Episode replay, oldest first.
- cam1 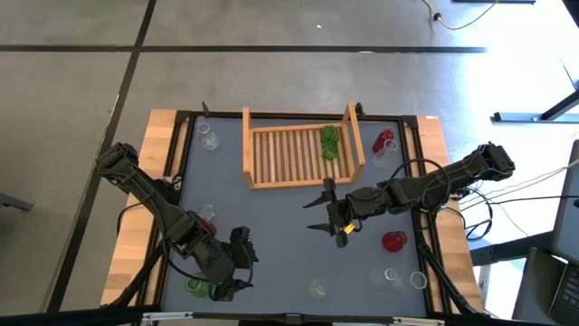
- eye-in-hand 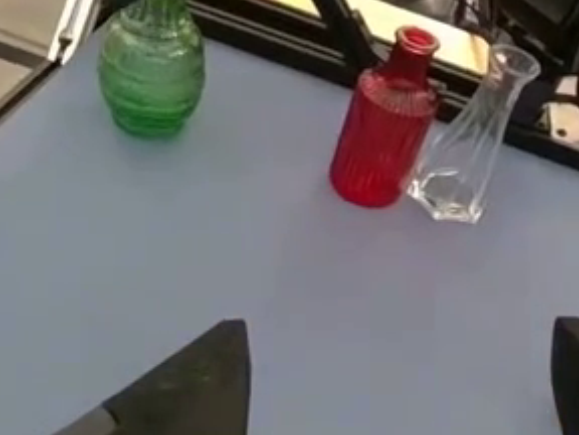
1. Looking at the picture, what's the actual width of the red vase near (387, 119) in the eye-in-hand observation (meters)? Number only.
0.056
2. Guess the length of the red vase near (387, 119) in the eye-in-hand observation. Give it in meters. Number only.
0.128
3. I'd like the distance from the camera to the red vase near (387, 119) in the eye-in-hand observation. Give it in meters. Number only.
0.437
